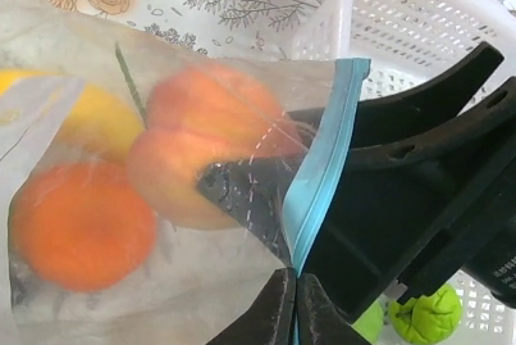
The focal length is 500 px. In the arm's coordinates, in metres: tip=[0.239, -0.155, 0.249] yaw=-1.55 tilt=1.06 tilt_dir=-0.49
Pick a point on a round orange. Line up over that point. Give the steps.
Round orange: pixel (83, 230)
Spot straight below the gripper: (64, 246)
Offset right in the image: about -0.011 m, ignoring height (the point only appears right of the landing spot because of the viewpoint)
Offset up in the image: about 0.012 m
Image right, in the arm's axes = (cos(yaw), sin(yaw)) = (cos(-1.55), sin(-1.55)) = (0.021, -1.000)
Image up, in the arm's axes = (-sin(yaw), cos(yaw)) = (1.000, 0.021)
Move = offset right * image right + offset up * image up = -0.011 * (0.021, -1.000) + 0.012 * (1.000, 0.021) = (0.012, 0.011) m
New position = tip + move = (0.239, -0.155) + (0.012, 0.011) = (0.251, -0.144) m
Length of the move = sqrt(0.012^2 + 0.011^2) = 0.016 m
Already lined up (within 0.02 m)? 0.016 < 0.02, so yes
